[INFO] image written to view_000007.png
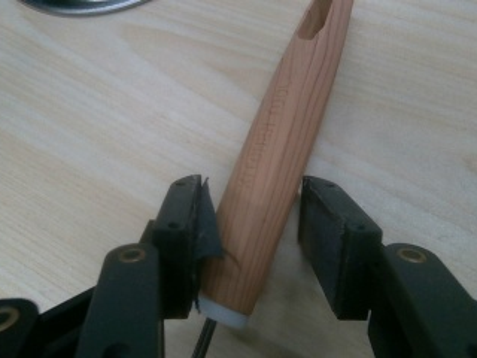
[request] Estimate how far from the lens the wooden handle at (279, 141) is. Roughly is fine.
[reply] Depth: 92 mm.
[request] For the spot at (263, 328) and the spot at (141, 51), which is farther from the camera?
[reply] The spot at (141, 51), it's more distant.
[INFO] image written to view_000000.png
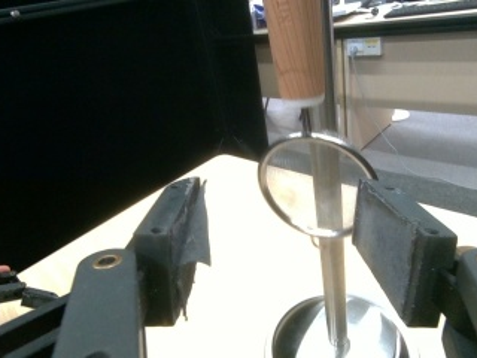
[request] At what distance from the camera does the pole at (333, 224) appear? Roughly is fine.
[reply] It's roughly 198 mm from the lens.
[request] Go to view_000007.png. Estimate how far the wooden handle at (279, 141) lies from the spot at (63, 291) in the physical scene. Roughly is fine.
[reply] They're about 103 mm apart.
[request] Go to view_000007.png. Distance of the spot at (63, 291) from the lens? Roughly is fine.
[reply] Maybe 124 mm.
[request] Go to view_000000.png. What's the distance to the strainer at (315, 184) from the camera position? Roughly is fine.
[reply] Approximately 191 mm.
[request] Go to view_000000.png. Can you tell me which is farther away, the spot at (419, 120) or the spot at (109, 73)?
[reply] The spot at (419, 120) is further.
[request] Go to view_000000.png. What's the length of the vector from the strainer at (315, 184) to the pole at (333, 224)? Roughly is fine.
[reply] Around 29 mm.
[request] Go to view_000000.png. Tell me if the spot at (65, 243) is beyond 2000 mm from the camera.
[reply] no
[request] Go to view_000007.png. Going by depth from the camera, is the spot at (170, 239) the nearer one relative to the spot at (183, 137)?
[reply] yes
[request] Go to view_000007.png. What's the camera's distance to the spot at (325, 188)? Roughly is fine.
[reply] It's 90 mm away.
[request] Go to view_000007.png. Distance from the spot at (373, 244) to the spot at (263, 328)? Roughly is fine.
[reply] Approximately 61 mm.
